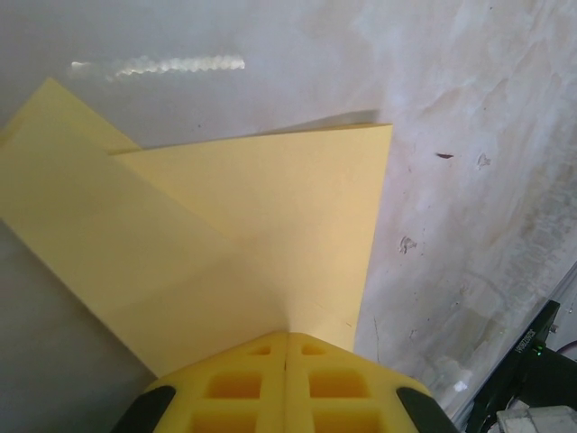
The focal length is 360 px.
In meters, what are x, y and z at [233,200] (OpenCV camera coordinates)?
(-0.009, -0.004, 0.068)

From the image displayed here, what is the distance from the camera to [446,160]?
0.12m

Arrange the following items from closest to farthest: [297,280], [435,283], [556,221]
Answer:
[297,280]
[435,283]
[556,221]

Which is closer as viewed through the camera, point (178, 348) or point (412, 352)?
point (178, 348)

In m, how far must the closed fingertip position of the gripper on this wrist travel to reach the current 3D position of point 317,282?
0.02

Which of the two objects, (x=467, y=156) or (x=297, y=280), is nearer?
(x=297, y=280)

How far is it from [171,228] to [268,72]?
1.28 inches

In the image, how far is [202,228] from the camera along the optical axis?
6.6 centimetres

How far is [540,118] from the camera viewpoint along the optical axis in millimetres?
171

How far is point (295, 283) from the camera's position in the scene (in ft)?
0.29

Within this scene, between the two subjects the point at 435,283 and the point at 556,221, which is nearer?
the point at 435,283

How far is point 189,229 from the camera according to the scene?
0.210 ft

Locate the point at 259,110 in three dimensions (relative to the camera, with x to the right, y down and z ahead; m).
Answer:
(-0.004, -0.020, 0.065)

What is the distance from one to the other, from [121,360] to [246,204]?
0.04 meters

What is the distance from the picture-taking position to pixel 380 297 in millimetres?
123

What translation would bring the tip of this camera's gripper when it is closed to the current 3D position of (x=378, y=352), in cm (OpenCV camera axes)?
(3.6, 1.7, 4.4)

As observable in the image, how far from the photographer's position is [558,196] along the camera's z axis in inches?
10.14

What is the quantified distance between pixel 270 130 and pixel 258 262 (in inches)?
1.11

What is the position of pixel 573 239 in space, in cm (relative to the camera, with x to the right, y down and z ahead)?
(31.7, 2.2, 38.2)

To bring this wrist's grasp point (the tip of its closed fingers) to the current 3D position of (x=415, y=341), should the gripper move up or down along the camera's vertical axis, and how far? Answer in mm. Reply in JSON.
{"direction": "down", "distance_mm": 21}

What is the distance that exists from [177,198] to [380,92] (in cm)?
5.6

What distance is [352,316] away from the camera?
11.2 cm

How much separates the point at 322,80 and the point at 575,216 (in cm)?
38.2

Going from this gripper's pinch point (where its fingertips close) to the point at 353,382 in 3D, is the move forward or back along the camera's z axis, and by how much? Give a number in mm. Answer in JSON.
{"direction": "back", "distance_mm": 23}

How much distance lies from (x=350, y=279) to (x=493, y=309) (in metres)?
0.19

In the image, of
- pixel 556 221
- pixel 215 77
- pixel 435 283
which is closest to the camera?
pixel 215 77

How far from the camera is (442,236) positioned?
140 mm
